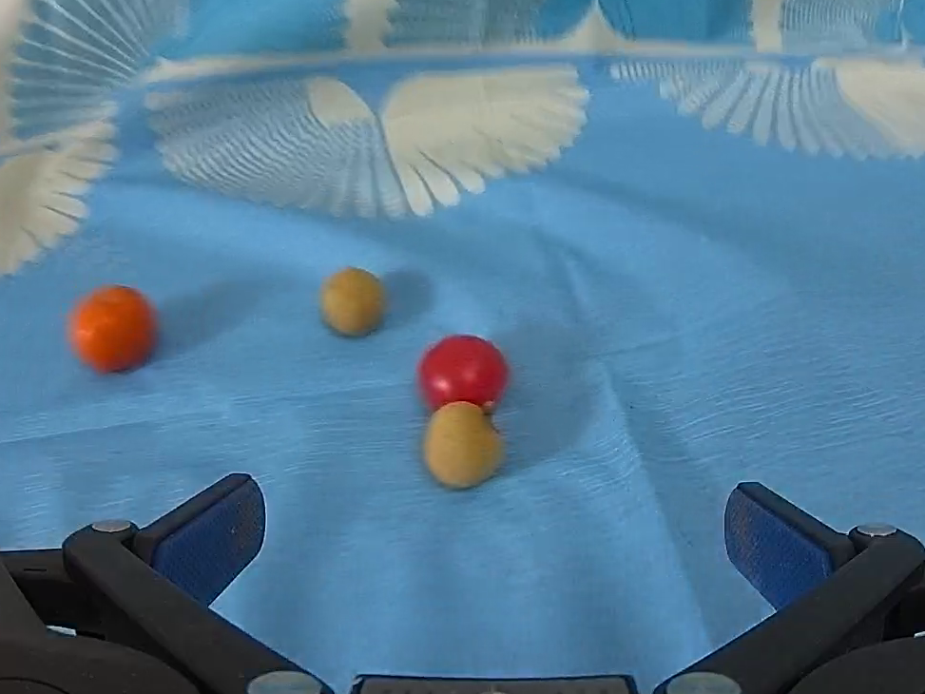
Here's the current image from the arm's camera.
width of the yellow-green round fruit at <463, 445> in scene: 1.0 in
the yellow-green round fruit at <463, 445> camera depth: 8.8 in
